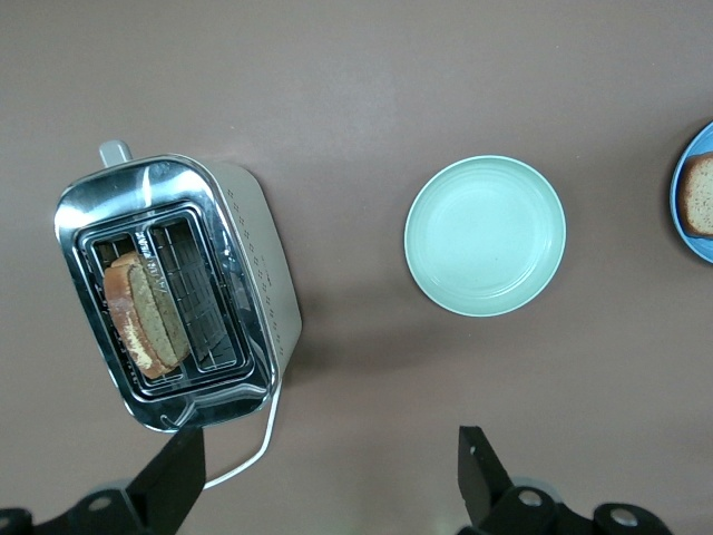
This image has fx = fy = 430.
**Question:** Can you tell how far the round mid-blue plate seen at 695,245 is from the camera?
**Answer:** 53.6 cm.

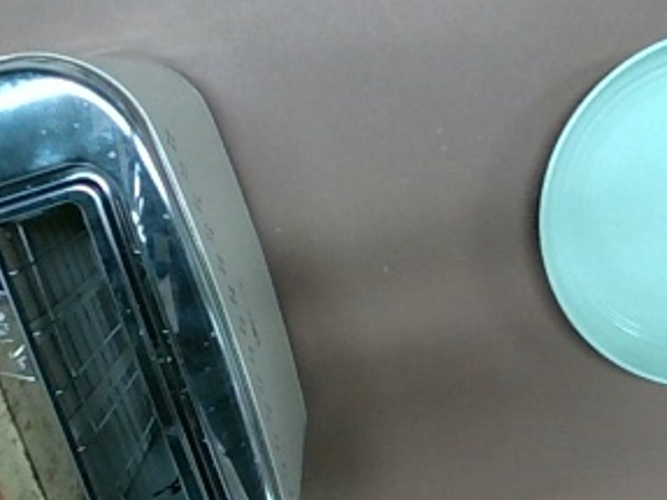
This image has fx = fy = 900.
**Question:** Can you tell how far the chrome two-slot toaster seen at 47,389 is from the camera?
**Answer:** 34.3 cm.

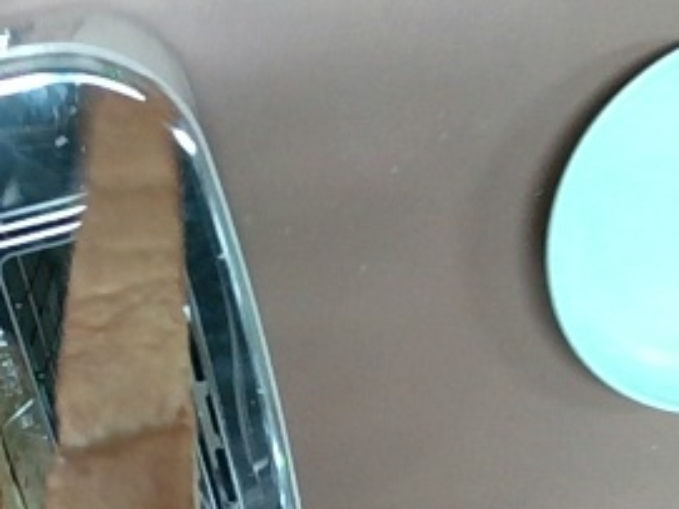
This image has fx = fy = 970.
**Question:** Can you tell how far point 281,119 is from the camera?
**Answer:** 46.4 cm.

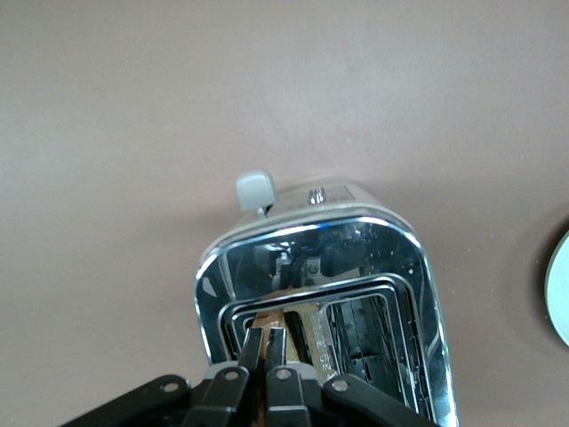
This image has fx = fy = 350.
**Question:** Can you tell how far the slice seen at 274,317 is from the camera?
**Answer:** 20.7 cm.

